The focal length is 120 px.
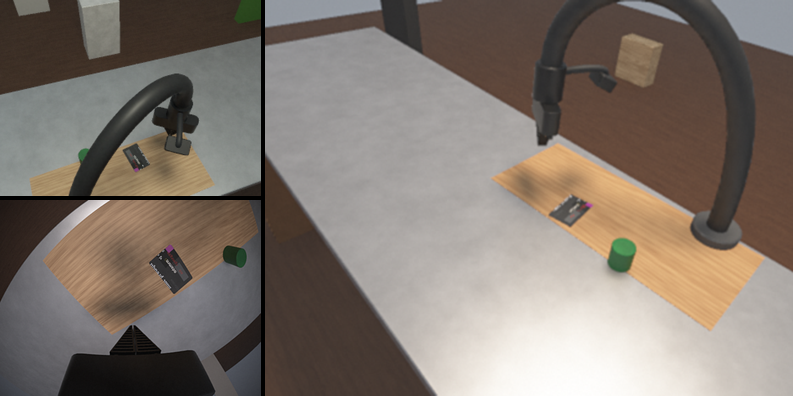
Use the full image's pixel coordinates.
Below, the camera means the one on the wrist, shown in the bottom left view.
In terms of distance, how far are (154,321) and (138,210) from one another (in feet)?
0.744

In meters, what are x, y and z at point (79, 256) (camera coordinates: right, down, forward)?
(-0.089, -0.072, 0.197)

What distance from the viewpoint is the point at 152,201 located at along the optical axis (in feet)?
0.541

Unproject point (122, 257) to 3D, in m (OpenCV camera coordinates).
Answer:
(-0.013, -0.070, 0.205)

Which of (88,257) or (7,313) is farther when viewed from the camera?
(7,313)

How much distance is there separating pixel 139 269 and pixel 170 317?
13.3cm

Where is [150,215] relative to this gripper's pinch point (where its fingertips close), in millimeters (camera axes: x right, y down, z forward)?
(32, -178, 28)

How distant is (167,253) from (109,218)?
4.64 inches

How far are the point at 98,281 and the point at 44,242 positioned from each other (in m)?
0.132

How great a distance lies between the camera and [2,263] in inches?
34.12

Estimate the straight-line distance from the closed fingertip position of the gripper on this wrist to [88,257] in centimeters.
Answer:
14.2

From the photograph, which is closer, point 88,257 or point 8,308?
point 88,257

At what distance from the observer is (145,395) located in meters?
0.062

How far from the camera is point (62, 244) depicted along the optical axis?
183 millimetres

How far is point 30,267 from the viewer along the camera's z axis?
19.1 cm

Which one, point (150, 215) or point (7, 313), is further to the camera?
point (7, 313)

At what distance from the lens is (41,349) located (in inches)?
11.56

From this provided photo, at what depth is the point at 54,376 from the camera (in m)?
0.369

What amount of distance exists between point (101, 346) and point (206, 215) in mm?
384

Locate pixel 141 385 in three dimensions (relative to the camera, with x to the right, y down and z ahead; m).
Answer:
(0.008, 0.058, 0.069)

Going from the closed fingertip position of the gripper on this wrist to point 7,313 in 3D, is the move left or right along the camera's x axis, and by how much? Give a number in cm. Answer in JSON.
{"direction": "left", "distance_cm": 35.0}

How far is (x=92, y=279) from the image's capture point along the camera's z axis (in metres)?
0.218

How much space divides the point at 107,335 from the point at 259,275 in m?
0.511

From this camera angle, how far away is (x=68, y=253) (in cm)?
19.1
